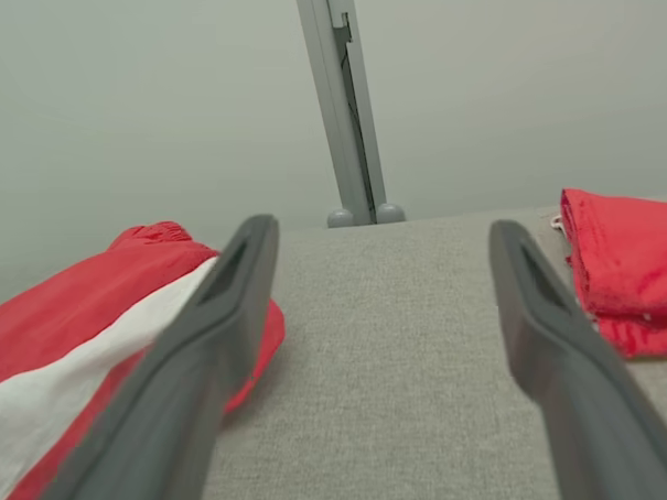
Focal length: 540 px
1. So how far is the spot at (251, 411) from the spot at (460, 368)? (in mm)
My estimate is 107 mm.
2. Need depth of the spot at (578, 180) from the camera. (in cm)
68.2 cm or so.
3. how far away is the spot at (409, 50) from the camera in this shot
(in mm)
Its depth is about 637 mm.
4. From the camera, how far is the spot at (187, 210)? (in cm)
Around 81.2 cm.
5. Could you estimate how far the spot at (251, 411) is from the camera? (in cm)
It's roughly 28.4 cm from the lens.
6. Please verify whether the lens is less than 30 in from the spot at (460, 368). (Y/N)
Y
